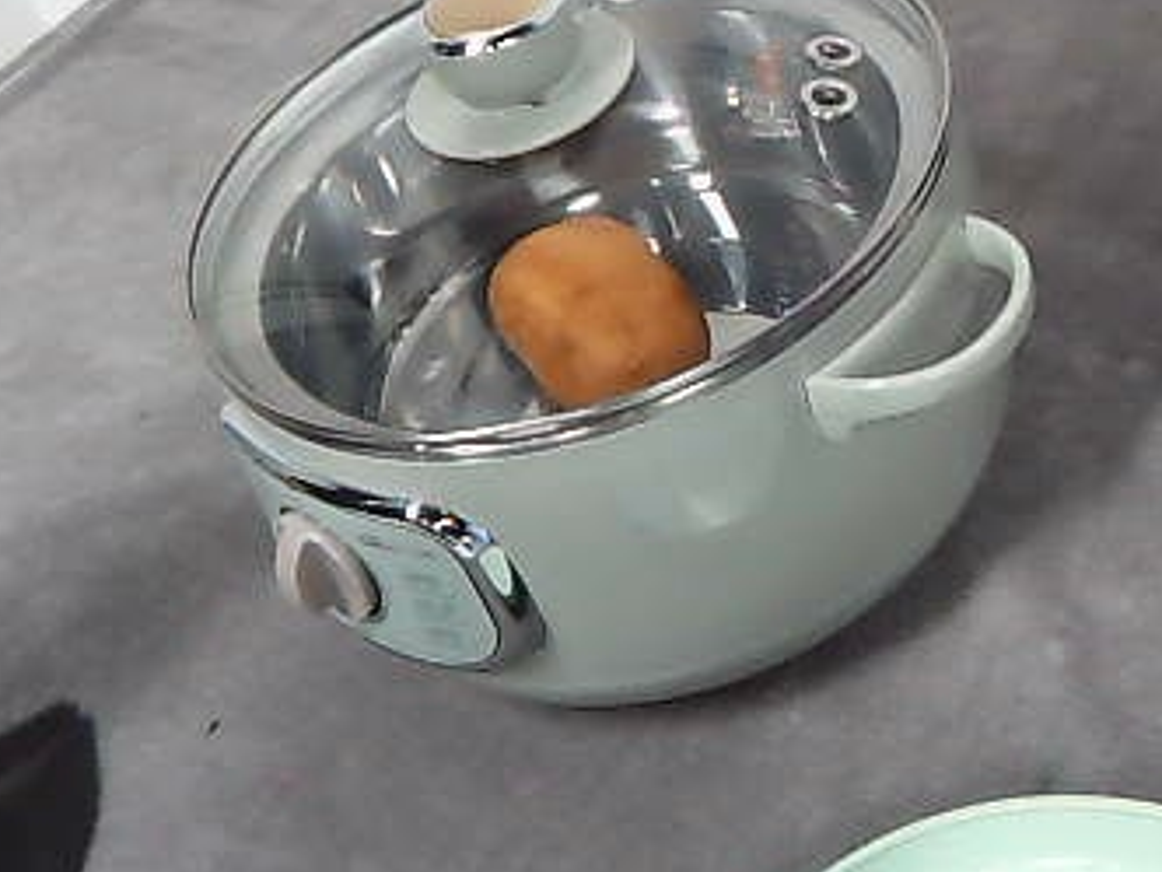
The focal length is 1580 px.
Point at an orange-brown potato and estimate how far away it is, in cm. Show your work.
Position in the image: (589, 306)
Opposite edges: (512, 349), (671, 269)
Apparent size = sqrt((671 - 512)^2 + (349 - 269)^2) = 178 px
True size: about 5.9 cm
Distance from the camera = focal length * true size / apparent size = 1580 * 5.9 / 178 = 52.4 cm
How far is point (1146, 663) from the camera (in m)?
0.461
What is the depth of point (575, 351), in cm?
48.9
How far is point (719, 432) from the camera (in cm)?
40.3
